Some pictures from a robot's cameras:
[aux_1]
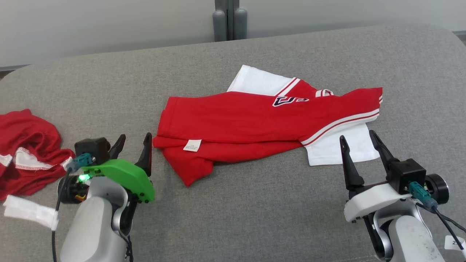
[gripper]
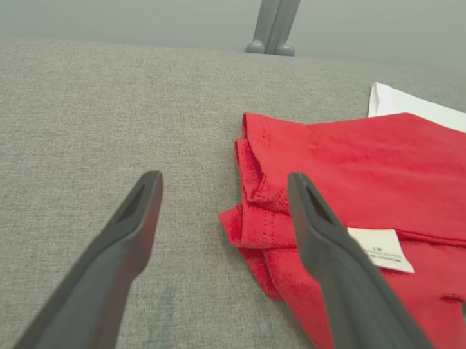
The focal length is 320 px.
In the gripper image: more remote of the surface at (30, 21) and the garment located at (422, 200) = surface at (30, 21)
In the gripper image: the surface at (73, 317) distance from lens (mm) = 60
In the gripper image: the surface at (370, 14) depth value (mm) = 629
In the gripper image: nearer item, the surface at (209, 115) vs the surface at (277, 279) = surface at (277, 279)
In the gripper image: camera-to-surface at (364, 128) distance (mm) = 244
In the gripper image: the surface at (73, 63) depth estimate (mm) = 279
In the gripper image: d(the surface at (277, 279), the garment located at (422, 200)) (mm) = 117
